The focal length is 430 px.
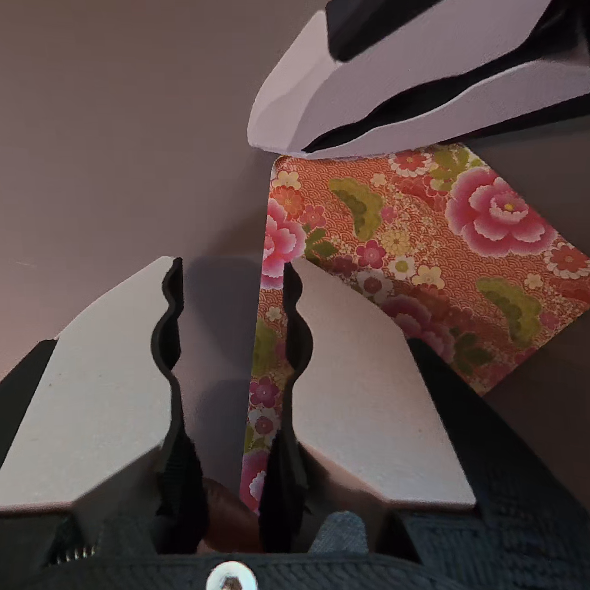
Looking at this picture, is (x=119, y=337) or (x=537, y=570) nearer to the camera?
(x=537, y=570)

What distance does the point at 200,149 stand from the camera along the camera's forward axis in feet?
0.515

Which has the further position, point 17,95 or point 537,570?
point 17,95

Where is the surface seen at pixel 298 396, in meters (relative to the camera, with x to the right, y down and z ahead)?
(0.000, 0.019, 0.080)

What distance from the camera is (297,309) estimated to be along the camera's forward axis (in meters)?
0.103

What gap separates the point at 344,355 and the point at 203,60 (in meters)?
0.135

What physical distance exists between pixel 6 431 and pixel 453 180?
147 millimetres

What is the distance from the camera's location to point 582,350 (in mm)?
146

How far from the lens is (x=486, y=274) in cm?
14.9

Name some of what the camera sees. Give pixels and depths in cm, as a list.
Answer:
- dark table (1, 61): 16.3 cm
- folded floral paper (421, 233): 15.1 cm

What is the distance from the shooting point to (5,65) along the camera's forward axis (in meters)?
0.162

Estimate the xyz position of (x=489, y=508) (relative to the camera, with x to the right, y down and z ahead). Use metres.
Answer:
(0.027, 0.031, 0.066)

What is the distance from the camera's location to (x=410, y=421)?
0.257 feet

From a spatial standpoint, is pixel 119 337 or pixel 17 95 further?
pixel 17 95

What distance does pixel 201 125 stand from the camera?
159 millimetres

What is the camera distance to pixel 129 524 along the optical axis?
0.056m

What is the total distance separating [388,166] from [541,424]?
9.5 centimetres
